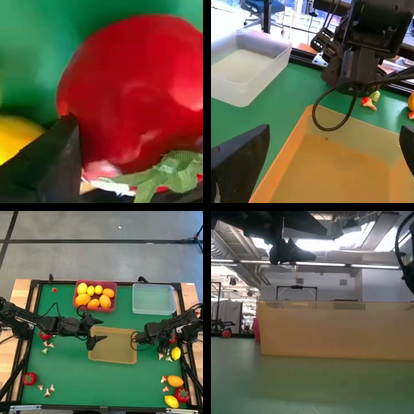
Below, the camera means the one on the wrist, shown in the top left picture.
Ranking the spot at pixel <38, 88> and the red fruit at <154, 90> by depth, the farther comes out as the spot at pixel <38, 88>.
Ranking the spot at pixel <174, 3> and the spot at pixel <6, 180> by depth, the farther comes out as the spot at pixel <174, 3>.
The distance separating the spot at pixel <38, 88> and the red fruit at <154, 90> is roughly 7.9 centimetres.
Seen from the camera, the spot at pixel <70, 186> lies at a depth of 8.3 centimetres.
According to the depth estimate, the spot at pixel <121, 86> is 9.0 centimetres from the camera.
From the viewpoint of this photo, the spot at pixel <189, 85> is 8.8 centimetres away.
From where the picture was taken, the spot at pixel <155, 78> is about 8.8 centimetres away.
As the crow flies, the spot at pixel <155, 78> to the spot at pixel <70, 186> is 3.7 centimetres.
